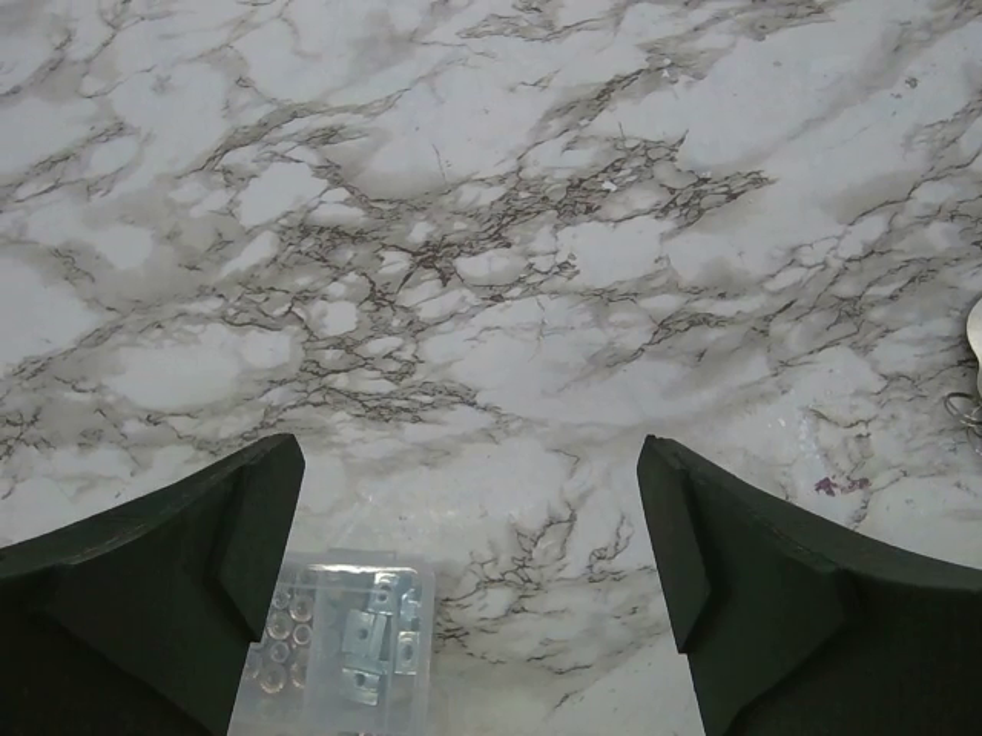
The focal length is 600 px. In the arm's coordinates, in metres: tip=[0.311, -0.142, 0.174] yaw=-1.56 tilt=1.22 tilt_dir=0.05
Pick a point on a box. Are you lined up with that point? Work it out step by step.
Box: at (346, 637)
Spot straight below the gripper: (518, 519)
Offset right in the picture ≈ -0.074 m
Offset up in the picture ≈ -0.051 m
Picture right, in the arm's axes = (cos(yaw), sin(yaw)) = (cos(-1.56), sin(-1.56)) = (0.011, -1.000)
Picture up, in the arm's axes = (-sin(yaw), cos(yaw)) = (1.000, 0.011)
Move = offset right × picture right + offset up × picture up = -0.074 × (0.011, -1.000) + (-0.051) × (1.000, 0.011) = (-0.052, 0.073) m
New position = tip + move = (0.311, -0.142) + (-0.052, 0.073) = (0.259, -0.069) m
Length of the move = √((-0.052)² + 0.073²) = 0.090 m
Lined up (within 0.02 m)? 0.090 ≥ 0.02, so no
